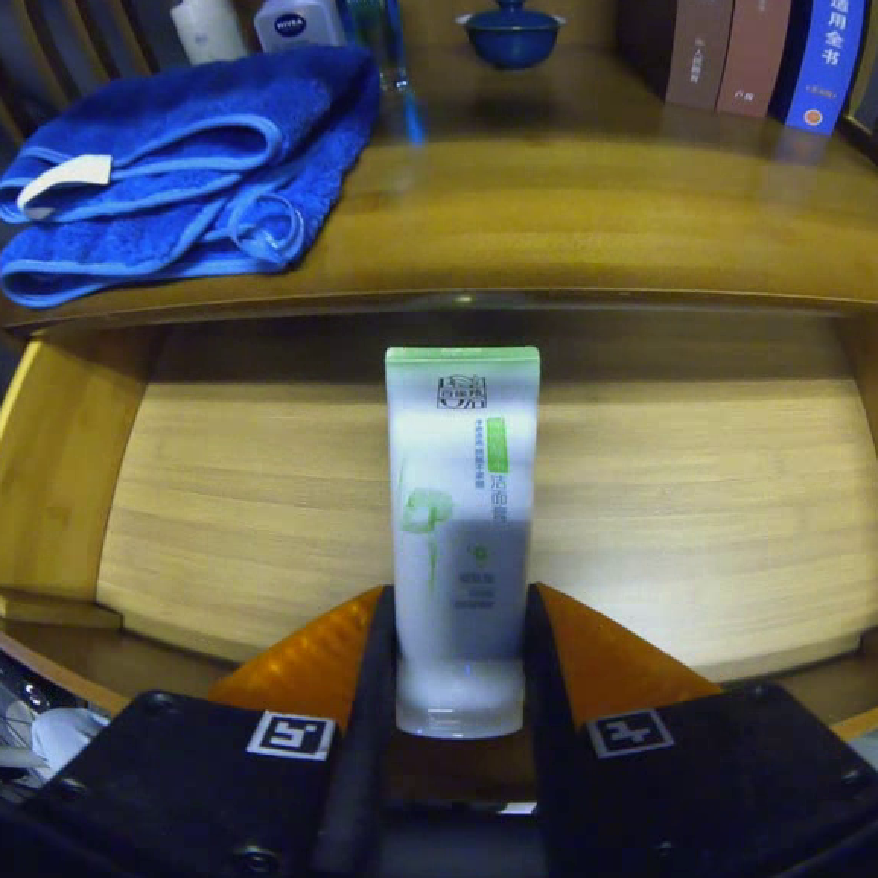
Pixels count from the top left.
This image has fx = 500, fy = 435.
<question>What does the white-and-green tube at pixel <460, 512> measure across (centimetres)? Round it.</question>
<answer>~3 cm</answer>
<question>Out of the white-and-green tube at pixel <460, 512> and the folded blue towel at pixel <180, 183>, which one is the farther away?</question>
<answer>the folded blue towel</answer>
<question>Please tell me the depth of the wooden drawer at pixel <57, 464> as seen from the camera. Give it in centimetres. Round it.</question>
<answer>~21 cm</answer>
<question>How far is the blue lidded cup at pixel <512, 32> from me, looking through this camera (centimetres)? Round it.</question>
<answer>~24 cm</answer>
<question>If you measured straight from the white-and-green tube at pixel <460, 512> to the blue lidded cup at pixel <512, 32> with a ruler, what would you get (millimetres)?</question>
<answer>~322 mm</answer>
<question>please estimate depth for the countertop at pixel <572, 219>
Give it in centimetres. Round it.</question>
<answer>~19 cm</answer>
